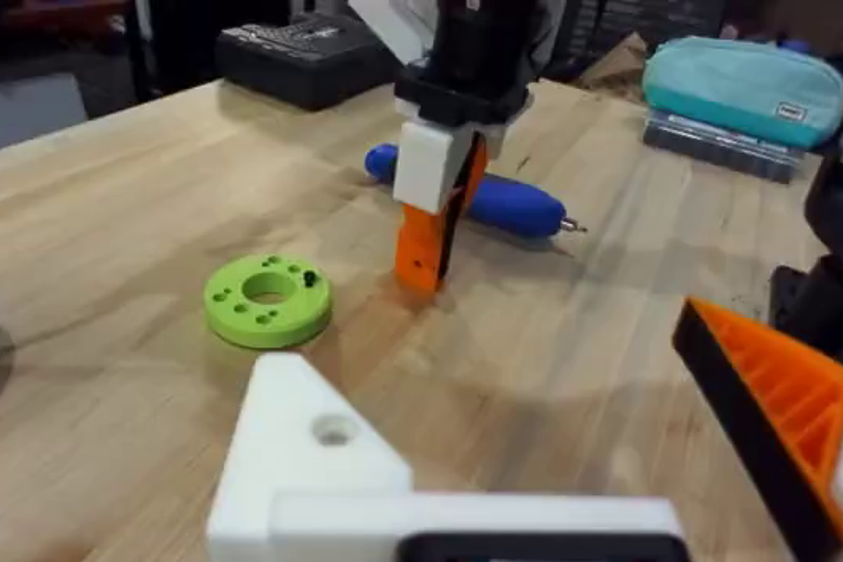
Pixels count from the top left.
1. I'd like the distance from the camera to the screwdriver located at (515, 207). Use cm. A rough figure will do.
52 cm
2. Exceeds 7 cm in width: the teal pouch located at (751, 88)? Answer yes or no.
Yes
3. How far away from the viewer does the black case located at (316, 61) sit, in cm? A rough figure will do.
70 cm
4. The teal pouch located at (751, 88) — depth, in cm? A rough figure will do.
73 cm
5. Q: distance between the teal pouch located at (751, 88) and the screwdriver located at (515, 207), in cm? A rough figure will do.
44 cm
